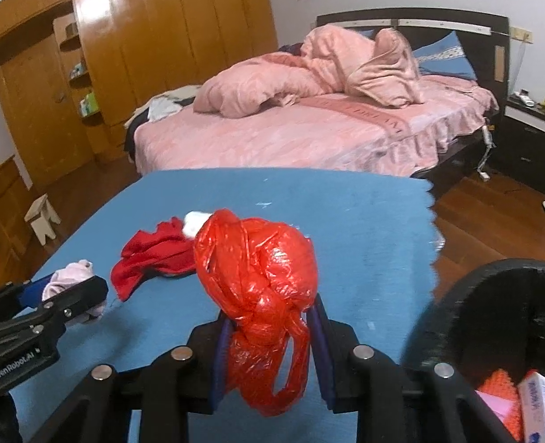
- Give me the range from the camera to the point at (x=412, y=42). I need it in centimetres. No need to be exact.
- around 159 cm
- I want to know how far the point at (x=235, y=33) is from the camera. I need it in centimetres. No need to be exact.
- around 275 cm
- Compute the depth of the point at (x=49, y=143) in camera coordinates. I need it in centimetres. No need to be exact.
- around 246 cm
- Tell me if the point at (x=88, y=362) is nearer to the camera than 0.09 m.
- no
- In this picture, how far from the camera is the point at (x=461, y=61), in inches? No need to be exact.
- around 48 in
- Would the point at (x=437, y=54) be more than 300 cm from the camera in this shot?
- no
